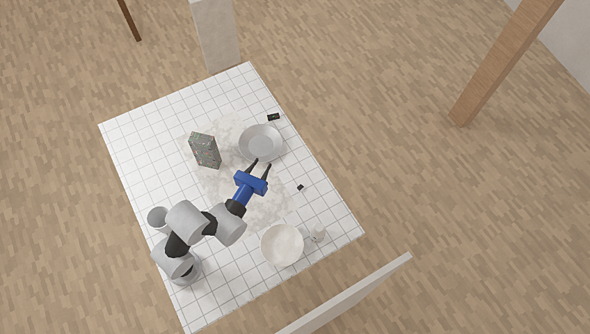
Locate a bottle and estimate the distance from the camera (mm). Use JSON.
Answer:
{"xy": [317, 232], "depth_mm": 1304}

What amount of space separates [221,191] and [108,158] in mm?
1397

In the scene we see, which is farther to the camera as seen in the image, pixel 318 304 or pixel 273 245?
pixel 318 304

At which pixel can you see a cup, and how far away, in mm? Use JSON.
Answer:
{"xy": [158, 218], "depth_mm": 1386}

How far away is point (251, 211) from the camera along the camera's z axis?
1.43 m

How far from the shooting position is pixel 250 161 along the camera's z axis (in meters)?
1.49

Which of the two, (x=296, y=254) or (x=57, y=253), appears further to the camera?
(x=57, y=253)

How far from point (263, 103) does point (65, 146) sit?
162.9cm

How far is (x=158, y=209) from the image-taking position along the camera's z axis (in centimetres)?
135.3

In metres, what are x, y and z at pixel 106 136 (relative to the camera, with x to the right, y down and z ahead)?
(-0.755, -0.124, 1.561)

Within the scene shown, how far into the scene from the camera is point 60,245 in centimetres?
224.6

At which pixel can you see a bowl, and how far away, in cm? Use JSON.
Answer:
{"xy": [282, 245], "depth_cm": 137.2}

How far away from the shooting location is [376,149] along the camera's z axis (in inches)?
100.98

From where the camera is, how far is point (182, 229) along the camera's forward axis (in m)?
1.07

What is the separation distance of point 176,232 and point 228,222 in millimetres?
146

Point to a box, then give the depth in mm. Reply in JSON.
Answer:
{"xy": [205, 149], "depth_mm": 1371}

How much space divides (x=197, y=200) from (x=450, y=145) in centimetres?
182.1

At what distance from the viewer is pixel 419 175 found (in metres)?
2.49

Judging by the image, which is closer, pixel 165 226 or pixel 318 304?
pixel 165 226

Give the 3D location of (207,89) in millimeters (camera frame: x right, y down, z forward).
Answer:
(-374, -332, 1673)

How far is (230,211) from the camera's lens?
114.3 centimetres
